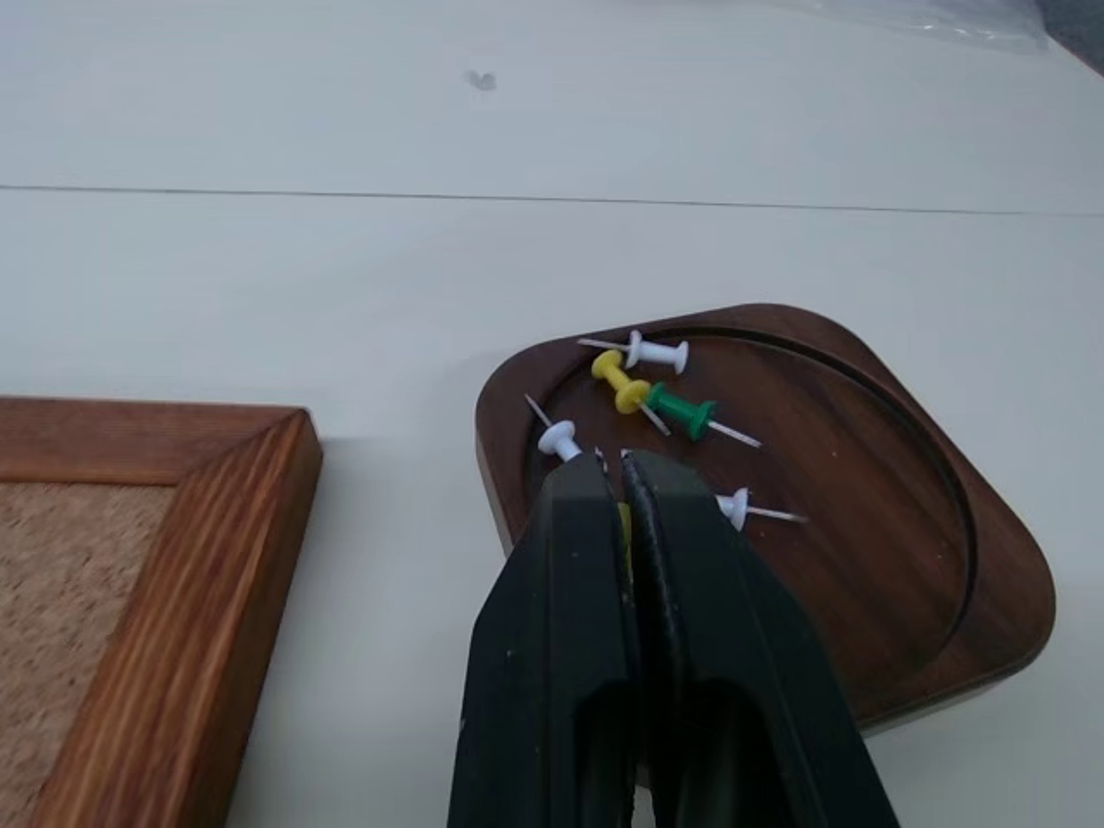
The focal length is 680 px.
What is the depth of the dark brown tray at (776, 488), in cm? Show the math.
Real size ≈ 13.0 cm
Endpoints: (508, 360), (1052, 620)
Size in the image = sqrt((1052 - 508)^2 + (620 - 360)^2) = 603 px
Distance from the camera = focal length * real size / size in the image = 680 * 13.0 / 603 = 14.7 cm
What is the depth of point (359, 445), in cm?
15.7
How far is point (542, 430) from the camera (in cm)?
15.9
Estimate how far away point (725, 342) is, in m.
0.18
